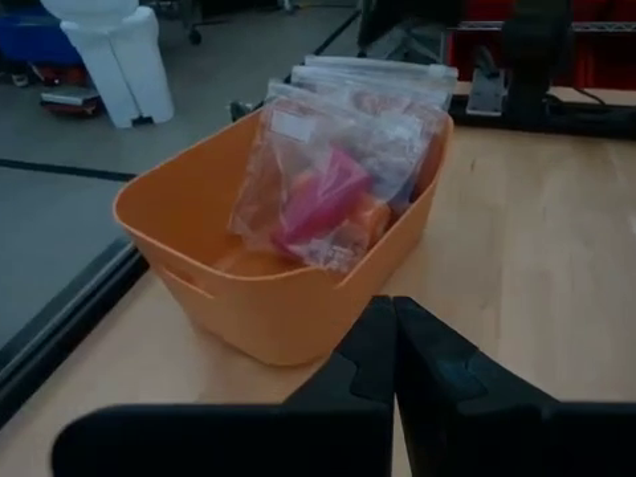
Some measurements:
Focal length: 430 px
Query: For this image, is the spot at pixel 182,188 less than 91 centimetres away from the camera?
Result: Yes.
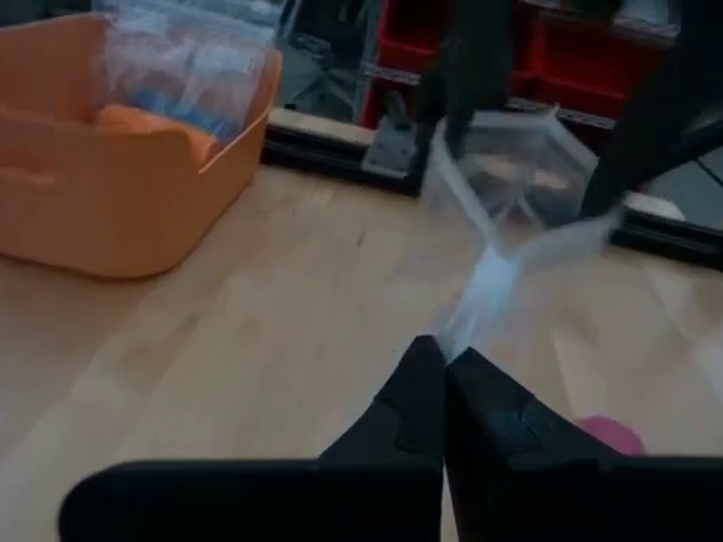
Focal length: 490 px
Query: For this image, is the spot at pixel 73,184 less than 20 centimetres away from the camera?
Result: No.
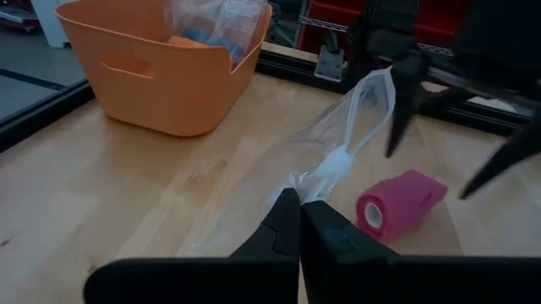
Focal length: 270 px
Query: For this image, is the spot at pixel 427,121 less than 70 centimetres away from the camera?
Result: Yes.
